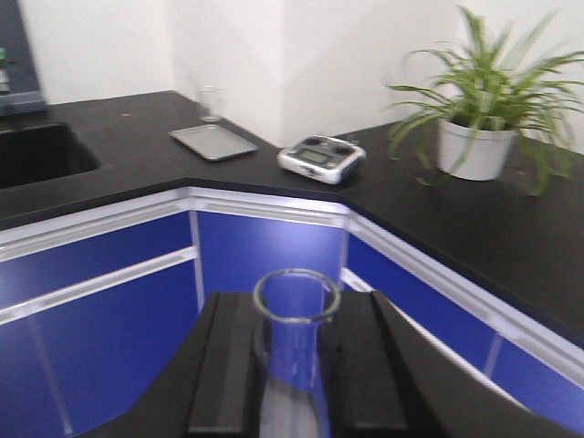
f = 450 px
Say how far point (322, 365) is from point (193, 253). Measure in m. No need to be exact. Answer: 1.10 m
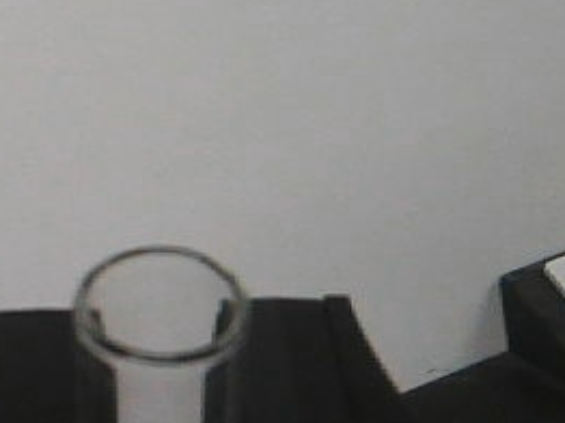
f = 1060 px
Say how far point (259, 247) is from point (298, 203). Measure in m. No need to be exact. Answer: 0.04 m
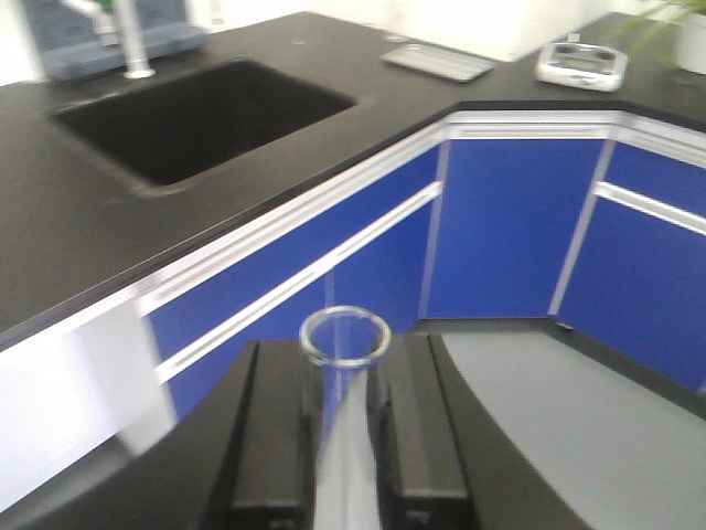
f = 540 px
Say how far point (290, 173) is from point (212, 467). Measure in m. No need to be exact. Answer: 0.83 m
